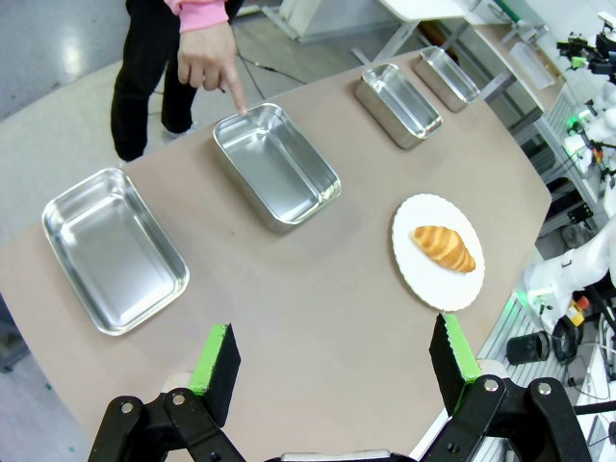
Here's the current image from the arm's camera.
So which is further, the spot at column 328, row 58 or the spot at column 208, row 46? It would be the spot at column 328, row 58.
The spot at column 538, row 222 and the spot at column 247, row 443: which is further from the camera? The spot at column 538, row 222 is farther.
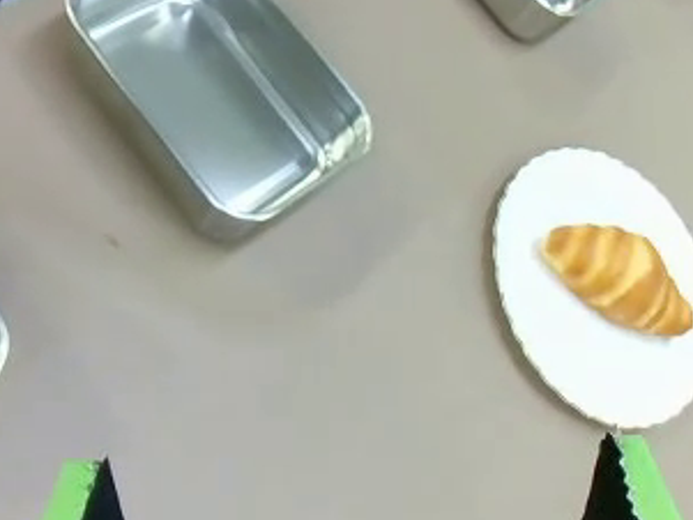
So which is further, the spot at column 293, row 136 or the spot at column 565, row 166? It would be the spot at column 565, row 166.
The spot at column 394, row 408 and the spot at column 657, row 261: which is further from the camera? The spot at column 657, row 261 is farther.
